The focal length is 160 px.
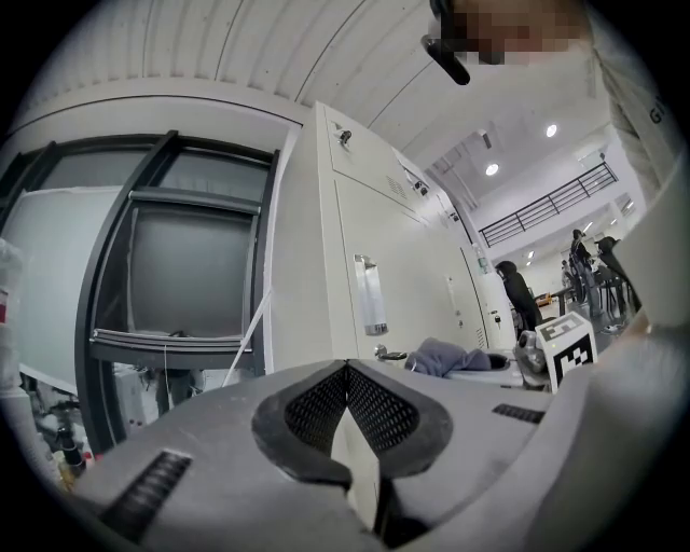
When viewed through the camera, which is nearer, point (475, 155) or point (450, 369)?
point (450, 369)

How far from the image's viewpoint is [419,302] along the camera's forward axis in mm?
276

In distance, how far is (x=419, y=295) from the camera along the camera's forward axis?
0.926 feet

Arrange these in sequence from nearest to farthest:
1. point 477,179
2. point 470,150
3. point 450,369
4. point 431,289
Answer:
point 450,369
point 431,289
point 470,150
point 477,179

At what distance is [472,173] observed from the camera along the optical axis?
12.565 feet

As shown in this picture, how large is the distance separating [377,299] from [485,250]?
6573 millimetres

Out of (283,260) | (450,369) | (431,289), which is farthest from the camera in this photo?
(283,260)

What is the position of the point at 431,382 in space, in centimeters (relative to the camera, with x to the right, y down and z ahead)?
(4.3, 5.3, 6.6)

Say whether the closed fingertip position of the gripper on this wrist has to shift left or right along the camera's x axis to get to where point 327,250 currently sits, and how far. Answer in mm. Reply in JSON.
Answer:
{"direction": "left", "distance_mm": 31}

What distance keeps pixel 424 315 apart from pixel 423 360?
112mm

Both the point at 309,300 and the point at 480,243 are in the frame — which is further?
the point at 480,243

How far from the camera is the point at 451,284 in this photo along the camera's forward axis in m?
0.393

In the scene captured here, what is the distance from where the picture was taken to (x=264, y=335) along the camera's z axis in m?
0.672

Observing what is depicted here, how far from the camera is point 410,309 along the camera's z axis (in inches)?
9.95

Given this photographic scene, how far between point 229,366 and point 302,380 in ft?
2.776

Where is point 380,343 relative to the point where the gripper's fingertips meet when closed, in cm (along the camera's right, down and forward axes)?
(3.6, 3.3, 8.5)

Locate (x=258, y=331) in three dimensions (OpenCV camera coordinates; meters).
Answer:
(-0.415, 0.268, 0.699)

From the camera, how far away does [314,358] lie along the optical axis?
197mm

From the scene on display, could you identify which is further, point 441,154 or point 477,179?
point 477,179

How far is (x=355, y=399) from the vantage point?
88 millimetres

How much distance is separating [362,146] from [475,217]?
22.693ft

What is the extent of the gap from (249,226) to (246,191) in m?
0.414

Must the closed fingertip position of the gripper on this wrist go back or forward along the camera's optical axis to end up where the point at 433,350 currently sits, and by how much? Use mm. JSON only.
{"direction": "forward", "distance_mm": 68}

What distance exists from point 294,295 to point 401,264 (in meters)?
0.201

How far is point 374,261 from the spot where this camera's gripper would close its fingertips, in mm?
157

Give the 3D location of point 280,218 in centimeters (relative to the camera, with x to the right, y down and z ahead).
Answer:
(-21.6, -19.2, 50.8)

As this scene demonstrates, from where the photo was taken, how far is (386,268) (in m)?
0.254
